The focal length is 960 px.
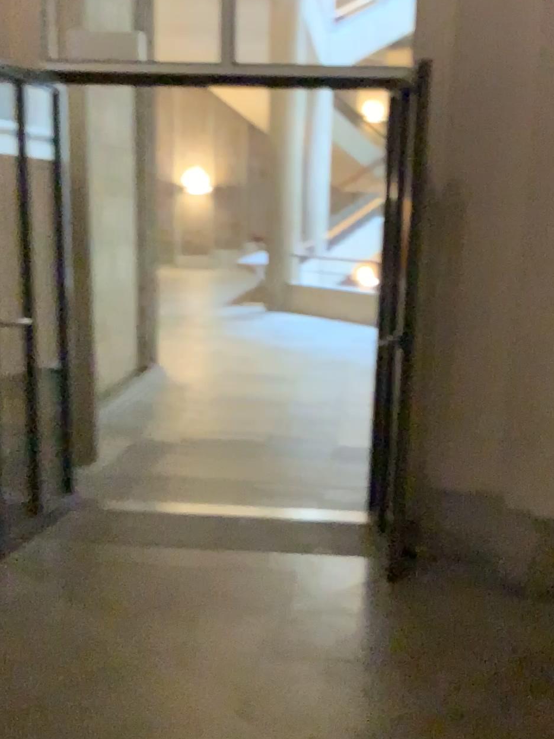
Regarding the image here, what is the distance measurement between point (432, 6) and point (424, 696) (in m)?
2.74

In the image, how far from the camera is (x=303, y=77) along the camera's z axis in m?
4.64

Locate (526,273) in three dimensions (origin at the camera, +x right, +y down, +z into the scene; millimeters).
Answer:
(1010, -389, 3866)

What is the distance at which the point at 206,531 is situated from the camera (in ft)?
15.0

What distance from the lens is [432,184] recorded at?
162 inches

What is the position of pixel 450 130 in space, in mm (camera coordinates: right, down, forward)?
(727, -995, 4033)

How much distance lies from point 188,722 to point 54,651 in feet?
2.28

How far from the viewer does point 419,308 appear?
4208 mm

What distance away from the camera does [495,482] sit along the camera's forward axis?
4068 millimetres

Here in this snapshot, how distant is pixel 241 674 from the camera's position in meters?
3.17

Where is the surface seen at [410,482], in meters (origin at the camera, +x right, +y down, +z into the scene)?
(0.62, 0.52, 4.38)

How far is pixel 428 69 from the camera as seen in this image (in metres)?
4.05

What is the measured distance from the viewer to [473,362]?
161 inches

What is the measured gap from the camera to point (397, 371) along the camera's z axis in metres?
4.19

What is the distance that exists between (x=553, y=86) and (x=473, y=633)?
2.12 meters
